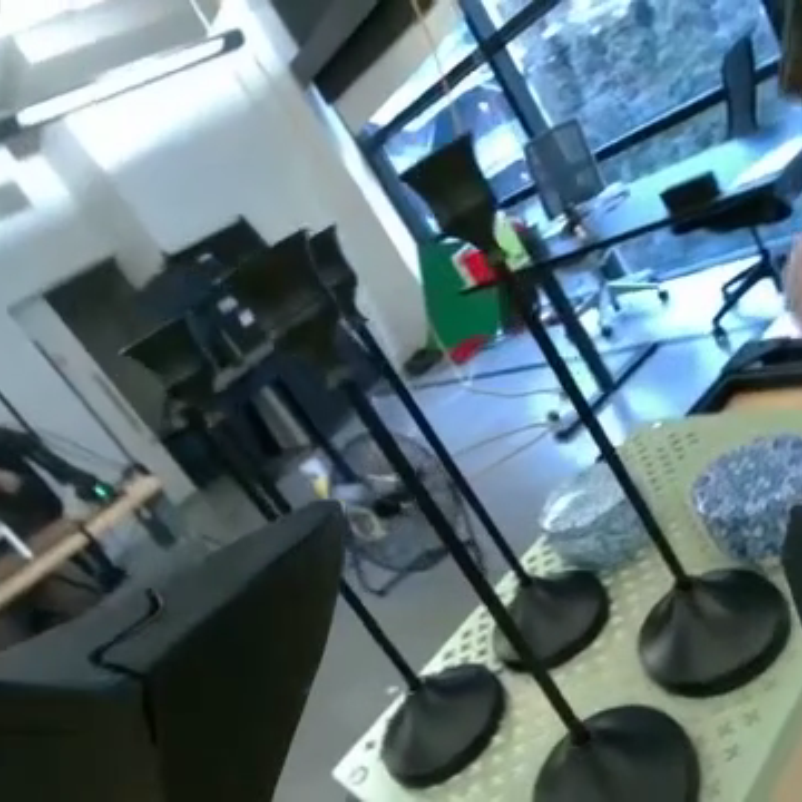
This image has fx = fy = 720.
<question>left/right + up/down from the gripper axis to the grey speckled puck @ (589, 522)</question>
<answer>right 4.1 centimetres and down 13.8 centimetres</answer>
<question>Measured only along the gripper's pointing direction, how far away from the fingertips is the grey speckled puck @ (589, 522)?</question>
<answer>25.3 centimetres</answer>
